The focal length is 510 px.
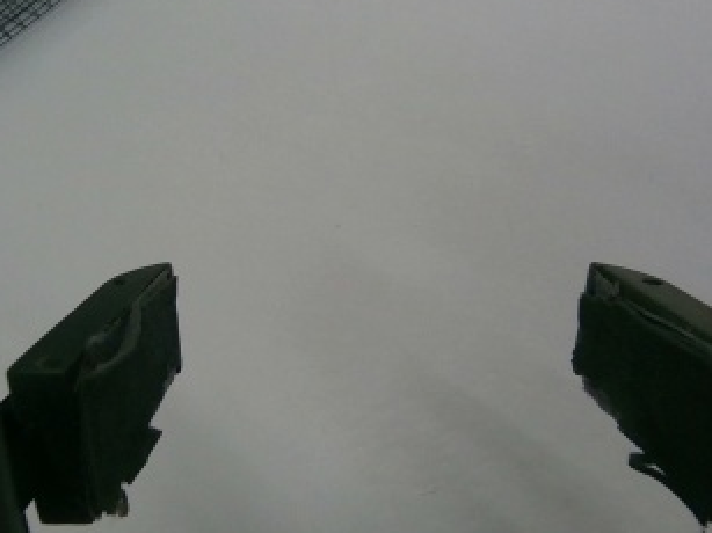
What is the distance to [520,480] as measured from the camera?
14.3 centimetres

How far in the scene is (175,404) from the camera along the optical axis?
17.9 centimetres

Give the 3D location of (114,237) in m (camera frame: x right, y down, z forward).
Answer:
(-0.111, -0.013, 0.228)

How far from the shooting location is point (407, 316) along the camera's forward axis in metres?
0.176

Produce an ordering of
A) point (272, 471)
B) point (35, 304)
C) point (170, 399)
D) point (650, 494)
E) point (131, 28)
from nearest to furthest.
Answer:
point (650, 494), point (272, 471), point (170, 399), point (35, 304), point (131, 28)

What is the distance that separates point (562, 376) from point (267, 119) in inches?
6.86

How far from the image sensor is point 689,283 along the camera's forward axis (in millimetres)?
161

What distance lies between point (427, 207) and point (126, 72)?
0.213 metres

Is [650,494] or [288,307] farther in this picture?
[288,307]

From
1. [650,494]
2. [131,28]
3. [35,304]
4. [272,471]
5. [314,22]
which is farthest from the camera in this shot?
[131,28]

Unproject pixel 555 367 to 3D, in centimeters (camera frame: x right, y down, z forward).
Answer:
(6.1, 3.1, 15.6)

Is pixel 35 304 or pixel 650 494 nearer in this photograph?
pixel 650 494

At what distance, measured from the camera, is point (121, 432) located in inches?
2.79

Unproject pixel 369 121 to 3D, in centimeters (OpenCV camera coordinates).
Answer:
(0.6, -6.6, 23.0)

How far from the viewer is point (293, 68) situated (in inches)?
10.29

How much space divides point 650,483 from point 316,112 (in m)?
0.193

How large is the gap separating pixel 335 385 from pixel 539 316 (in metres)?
0.070

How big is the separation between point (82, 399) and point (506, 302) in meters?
0.138

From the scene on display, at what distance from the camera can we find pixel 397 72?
0.242 m

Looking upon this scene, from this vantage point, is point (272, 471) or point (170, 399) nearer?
point (272, 471)

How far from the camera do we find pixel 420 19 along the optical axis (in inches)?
10.20

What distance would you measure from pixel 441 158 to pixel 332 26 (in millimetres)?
118

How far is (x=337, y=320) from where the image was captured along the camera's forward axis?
181mm
